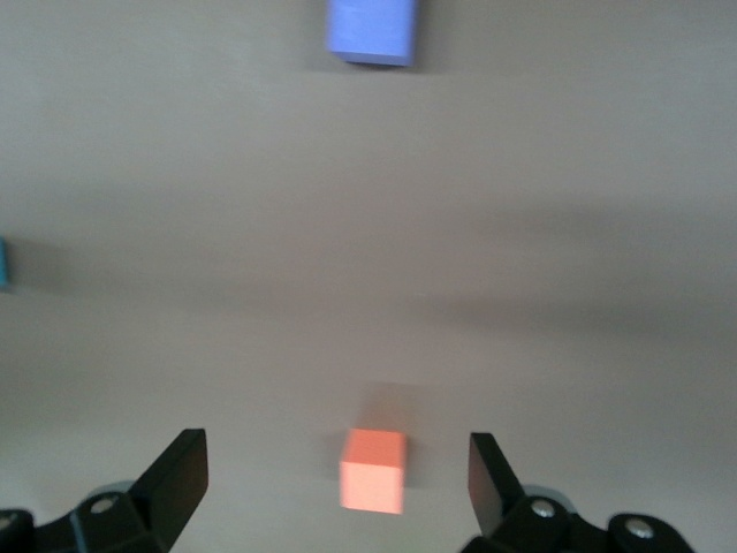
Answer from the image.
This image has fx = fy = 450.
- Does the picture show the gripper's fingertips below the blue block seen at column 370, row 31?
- Yes.
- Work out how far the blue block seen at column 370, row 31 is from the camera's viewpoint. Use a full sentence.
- The depth of the blue block seen at column 370, row 31 is 33.1 cm.
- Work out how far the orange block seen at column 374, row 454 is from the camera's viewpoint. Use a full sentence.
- The depth of the orange block seen at column 374, row 454 is 48.7 cm.
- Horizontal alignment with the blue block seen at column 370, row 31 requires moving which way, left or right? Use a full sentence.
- Horizontally, the blue block seen at column 370, row 31 is offset from the gripper to the right.
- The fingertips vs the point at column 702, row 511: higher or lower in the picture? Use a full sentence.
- The fingertips are higher in the picture.
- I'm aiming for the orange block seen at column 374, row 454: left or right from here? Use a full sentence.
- With the gripper as reference, the orange block seen at column 374, row 454 sits to the right.
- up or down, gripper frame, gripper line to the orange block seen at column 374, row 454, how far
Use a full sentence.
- In the end effector's frame, the orange block seen at column 374, row 454's up/down displacement from the approach line is 17.0 cm down.
